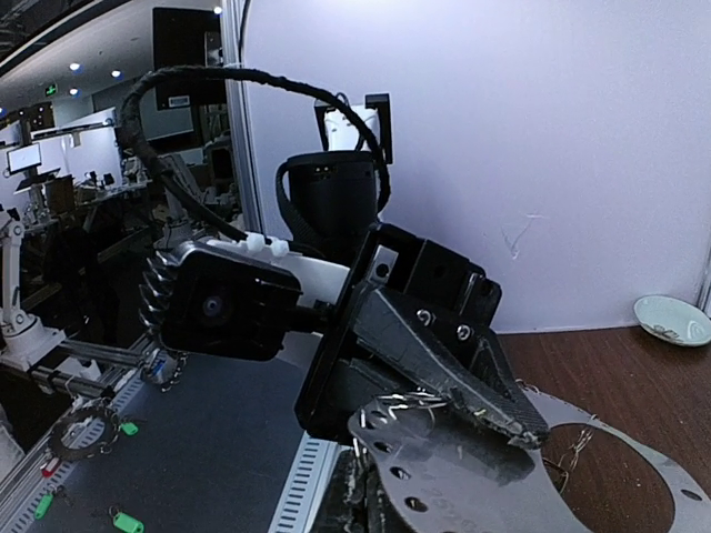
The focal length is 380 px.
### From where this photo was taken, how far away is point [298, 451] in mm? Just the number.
459

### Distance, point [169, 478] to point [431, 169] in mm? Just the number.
649

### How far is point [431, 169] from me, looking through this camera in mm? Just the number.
657

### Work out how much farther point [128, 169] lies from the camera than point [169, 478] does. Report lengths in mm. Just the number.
3018

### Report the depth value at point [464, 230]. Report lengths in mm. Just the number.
691

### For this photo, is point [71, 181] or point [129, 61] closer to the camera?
point [71, 181]

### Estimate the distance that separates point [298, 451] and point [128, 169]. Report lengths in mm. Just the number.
4013

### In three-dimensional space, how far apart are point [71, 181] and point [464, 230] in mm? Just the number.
3391

